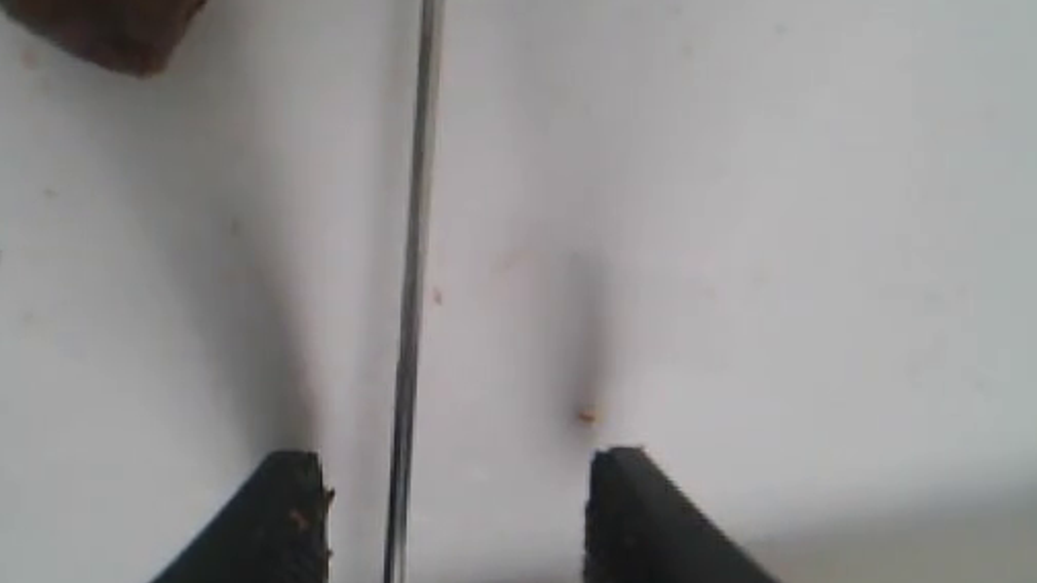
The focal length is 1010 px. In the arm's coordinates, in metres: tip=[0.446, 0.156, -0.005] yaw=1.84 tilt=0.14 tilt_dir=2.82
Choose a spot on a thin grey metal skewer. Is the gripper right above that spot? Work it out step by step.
Thin grey metal skewer: pixel (399, 479)
Spot straight below the gripper: (450, 471)
Offset right in the picture ≈ -0.007 m
Offset up in the picture ≈ 0.001 m
Picture right, in the arm's axes = (cos(yaw), sin(yaw)) = (cos(1.84), sin(1.84)) = (-0.266, 0.964)
Picture up, in the arm's axes = (-sin(yaw), cos(yaw)) = (-0.964, -0.266)
Move = offset right * picture right + offset up * picture up = -0.007 * (-0.266, 0.964) + 0.001 * (-0.964, -0.266) = (0.001, -0.007) m
New position = tip + move = (0.446, 0.156) + (0.001, -0.007) = (0.447, 0.149) m
Length of the move = sqrt(0.001^2 + (-0.007)^2) = 0.007 m
Lined up (within 0.02 m)? 0.007 < 0.02, so yes
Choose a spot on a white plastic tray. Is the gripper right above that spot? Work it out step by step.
White plastic tray: pixel (773, 191)
Spot straight below the gripper: (450, 471)
Offset right in the picture ≈ 0.040 m
Offset up in the picture ≈ 0.038 m
Picture right, in the arm's axes = (cos(yaw), sin(yaw)) = (cos(1.84), sin(1.84)) = (-0.266, 0.964)
Picture up, in the arm's axes = (-sin(yaw), cos(yaw)) = (-0.964, -0.266)
Move = offset right * picture right + offset up * picture up = 0.040 * (-0.266, 0.964) + 0.038 * (-0.964, -0.266) = (-0.047, 0.028) m
New position = tip + move = (0.446, 0.156) + (-0.047, 0.028) = (0.399, 0.184) m
Length of the move = sqrt((-0.047)^2 + 0.028^2) = 0.055 m
Lined up (within 0.02 m)? 0.055 >= 0.02, so no
